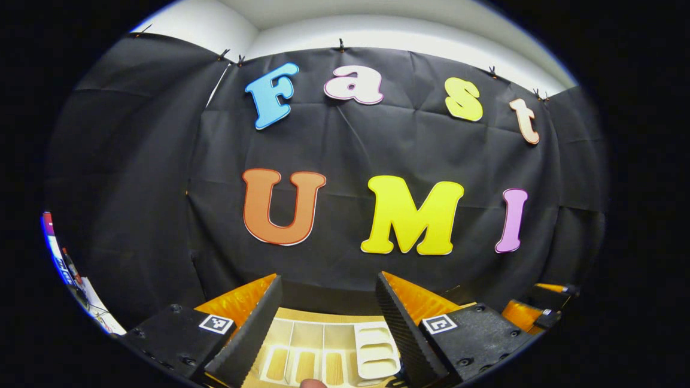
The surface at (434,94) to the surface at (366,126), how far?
12.4 inches
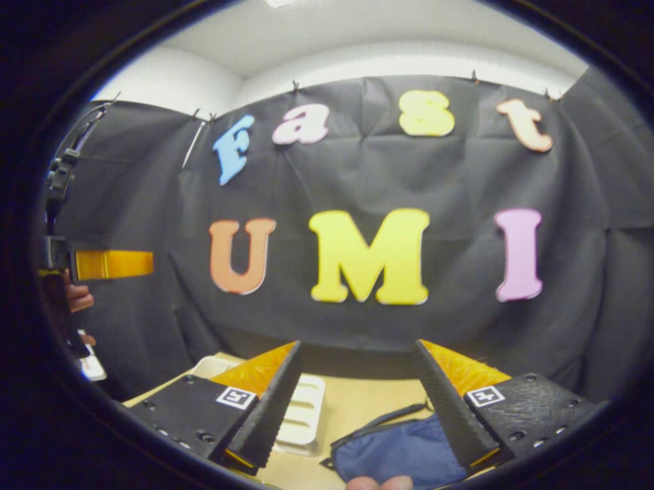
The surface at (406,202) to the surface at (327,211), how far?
9.5 inches
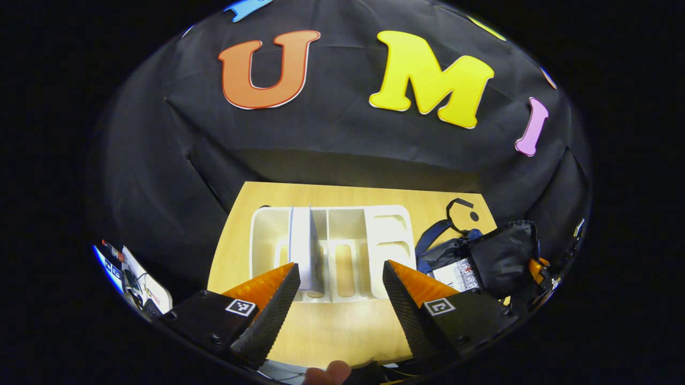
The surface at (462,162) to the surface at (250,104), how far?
28.8 inches
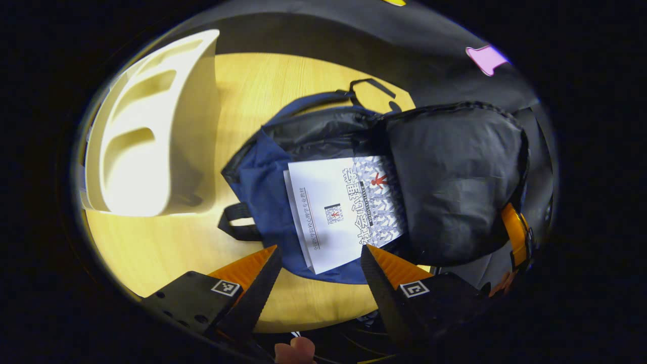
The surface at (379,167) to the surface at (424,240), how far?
6.2 inches
